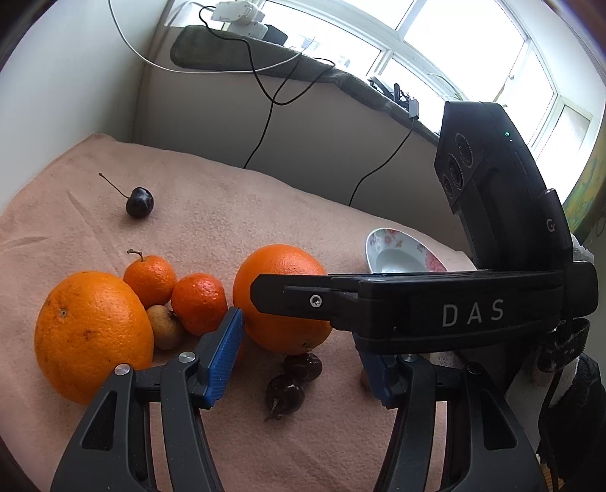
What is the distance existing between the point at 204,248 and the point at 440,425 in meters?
0.272

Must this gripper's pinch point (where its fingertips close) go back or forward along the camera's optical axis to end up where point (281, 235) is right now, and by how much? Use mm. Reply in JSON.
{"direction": "forward", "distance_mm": 109}

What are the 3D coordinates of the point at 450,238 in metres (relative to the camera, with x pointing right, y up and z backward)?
(0.508, 0.044, -0.659)

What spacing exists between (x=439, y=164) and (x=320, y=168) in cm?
35.1

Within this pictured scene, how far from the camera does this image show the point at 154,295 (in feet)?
0.391

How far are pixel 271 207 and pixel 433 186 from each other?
0.462m

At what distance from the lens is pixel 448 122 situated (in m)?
0.085

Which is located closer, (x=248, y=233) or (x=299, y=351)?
(x=299, y=351)

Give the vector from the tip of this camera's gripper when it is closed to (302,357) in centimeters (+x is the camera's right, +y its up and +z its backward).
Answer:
(0.3, -3.2, -0.6)

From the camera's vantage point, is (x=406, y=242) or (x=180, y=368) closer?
(x=180, y=368)

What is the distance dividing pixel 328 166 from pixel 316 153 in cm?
3.8

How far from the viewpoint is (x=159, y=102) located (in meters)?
0.315

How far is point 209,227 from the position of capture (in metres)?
0.204

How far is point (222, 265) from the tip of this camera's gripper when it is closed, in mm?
84

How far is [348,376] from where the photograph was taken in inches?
6.13

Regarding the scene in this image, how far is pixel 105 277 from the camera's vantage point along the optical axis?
85 mm

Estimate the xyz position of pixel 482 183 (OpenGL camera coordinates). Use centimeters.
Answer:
(8.0, 3.0, -7.5)

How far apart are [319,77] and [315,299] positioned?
0.397m

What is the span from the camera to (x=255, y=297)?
10.6cm

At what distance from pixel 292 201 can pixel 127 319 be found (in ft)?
0.802

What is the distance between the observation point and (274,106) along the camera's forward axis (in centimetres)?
35.3

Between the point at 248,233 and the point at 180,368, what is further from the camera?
the point at 248,233

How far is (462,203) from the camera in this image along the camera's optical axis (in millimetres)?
102

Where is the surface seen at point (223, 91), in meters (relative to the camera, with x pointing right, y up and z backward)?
(-0.131, 0.281, -0.322)

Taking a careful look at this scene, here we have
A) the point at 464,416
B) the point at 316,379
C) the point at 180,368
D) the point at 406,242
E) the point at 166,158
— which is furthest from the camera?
the point at 406,242

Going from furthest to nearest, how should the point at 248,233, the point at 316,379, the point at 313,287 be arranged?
the point at 248,233, the point at 316,379, the point at 313,287

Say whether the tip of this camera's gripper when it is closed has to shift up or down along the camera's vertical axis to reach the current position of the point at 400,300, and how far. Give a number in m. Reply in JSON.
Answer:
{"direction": "up", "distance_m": 0.023}
